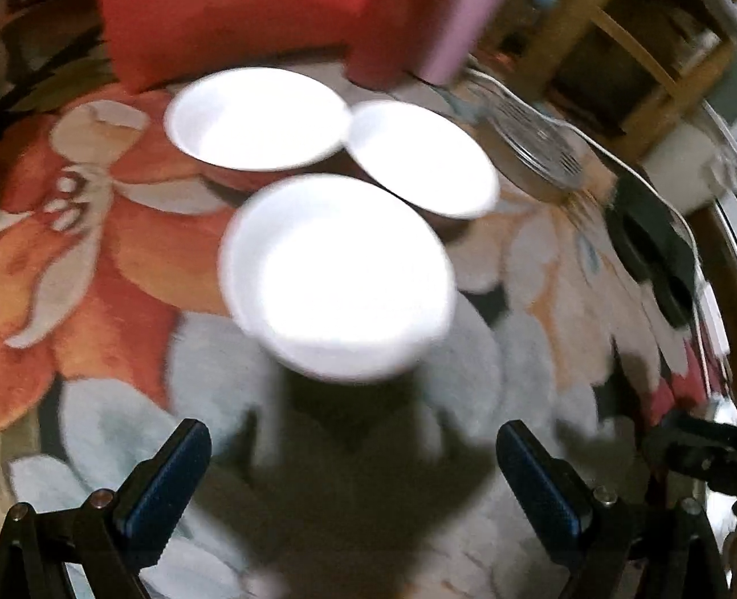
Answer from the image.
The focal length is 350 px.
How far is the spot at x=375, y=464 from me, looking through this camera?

173 millimeters

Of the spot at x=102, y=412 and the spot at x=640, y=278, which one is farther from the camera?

The spot at x=640, y=278

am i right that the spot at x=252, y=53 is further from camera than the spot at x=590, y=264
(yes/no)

No

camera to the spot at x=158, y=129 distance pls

222 millimeters

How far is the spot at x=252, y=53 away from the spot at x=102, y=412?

326 millimeters

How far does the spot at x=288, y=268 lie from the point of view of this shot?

186 millimeters

